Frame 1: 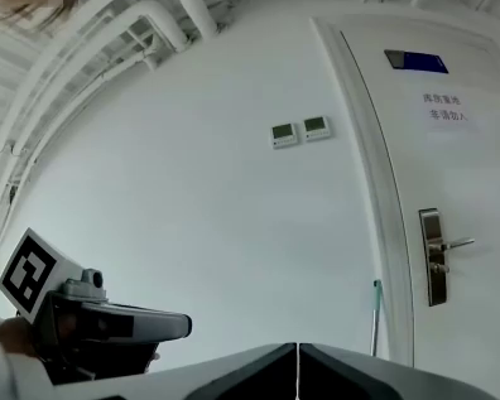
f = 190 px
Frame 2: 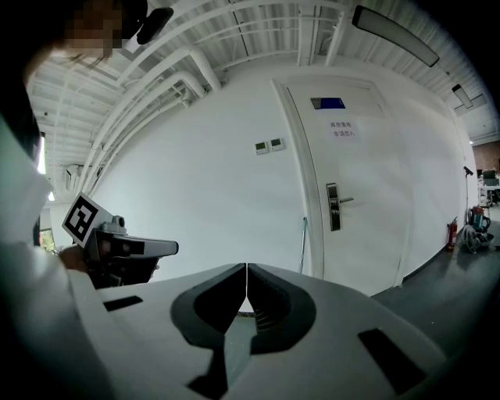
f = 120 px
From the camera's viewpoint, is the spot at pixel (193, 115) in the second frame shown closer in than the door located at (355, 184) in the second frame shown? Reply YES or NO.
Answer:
NO
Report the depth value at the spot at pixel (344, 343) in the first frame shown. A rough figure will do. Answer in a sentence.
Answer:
The spot at pixel (344, 343) in the first frame shown appears at a camera distance of 23cm.
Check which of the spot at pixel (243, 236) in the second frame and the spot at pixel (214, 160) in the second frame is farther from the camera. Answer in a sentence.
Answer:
When the spot at pixel (243, 236) in the second frame and the spot at pixel (214, 160) in the second frame are compared by camera distance, the farther is the spot at pixel (243, 236) in the second frame.
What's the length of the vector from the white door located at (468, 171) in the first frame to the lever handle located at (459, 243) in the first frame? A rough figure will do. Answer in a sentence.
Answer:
Taking depth into account, the white door located at (468, 171) in the first frame and the lever handle located at (459, 243) in the first frame are 11cm apart.
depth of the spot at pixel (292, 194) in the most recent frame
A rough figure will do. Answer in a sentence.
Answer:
The camera is separated from the spot at pixel (292, 194) in the most recent frame by 26cm.
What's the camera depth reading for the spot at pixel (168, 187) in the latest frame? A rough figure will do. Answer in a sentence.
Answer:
Measured from the camera, the spot at pixel (168, 187) in the latest frame is 34cm away.
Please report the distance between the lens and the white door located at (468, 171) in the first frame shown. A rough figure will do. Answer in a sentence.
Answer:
Relative to the camera, the white door located at (468, 171) in the first frame shown sits at a depth of 17cm.
